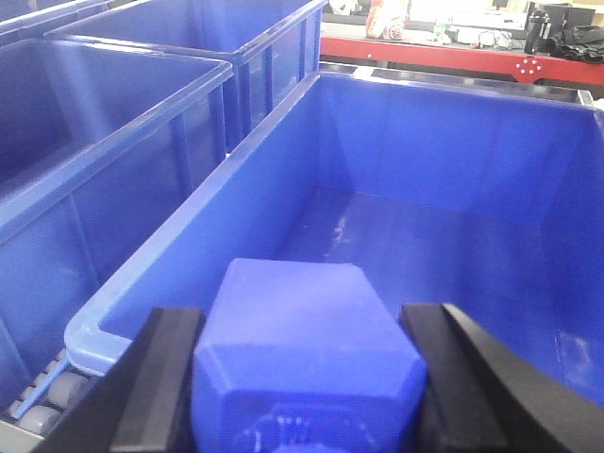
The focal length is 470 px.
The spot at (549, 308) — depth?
The spot at (549, 308) sits 19.8 inches from the camera.
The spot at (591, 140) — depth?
The spot at (591, 140) sits 20.0 inches from the camera.
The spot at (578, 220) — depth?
The spot at (578, 220) sits 19.3 inches from the camera.
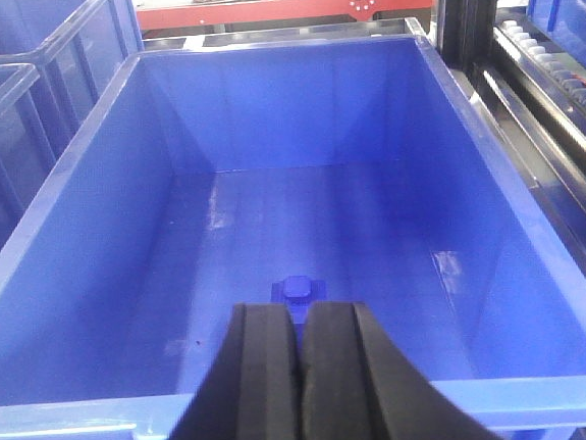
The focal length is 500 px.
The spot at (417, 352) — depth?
The spot at (417, 352) sits 17.5 inches from the camera.
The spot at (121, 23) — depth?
The spot at (121, 23) sits 35.4 inches from the camera.
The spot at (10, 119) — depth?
The spot at (10, 119) sits 21.5 inches from the camera.
